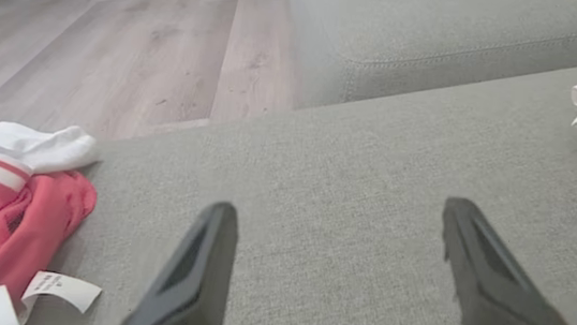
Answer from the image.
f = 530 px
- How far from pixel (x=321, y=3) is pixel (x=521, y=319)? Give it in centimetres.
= 85.3
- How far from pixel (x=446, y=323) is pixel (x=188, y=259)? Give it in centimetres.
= 16.9
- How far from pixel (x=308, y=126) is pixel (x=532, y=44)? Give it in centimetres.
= 36.6
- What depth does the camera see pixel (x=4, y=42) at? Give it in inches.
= 90.2
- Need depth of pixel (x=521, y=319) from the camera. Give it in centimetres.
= 7.0
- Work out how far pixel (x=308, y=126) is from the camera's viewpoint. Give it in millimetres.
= 425
